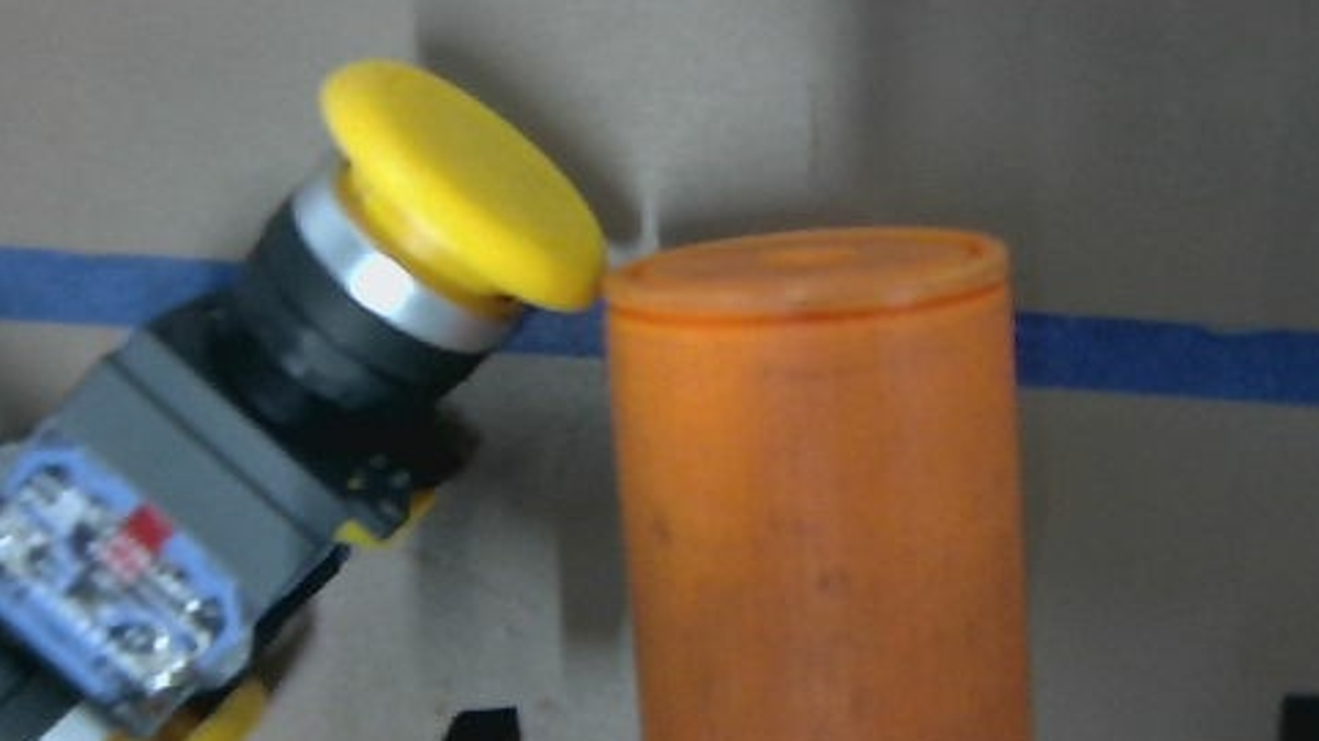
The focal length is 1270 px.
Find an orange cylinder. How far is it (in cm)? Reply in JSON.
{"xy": [814, 384], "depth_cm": 12.6}
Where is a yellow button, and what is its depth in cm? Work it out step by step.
Position in the image: (447, 181)
Opposite edges: (322, 90), (592, 300)
Size in pixels = √((592 - 322)² + (300 - 90)²) = 342 px
Physical size ≈ 3.7 cm
Depth = focal length × physical size / size in pixels = 1270 × 3.7 / 342 = 13.7 cm
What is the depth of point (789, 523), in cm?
12.8
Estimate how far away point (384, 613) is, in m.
0.176
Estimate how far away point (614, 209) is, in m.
0.168
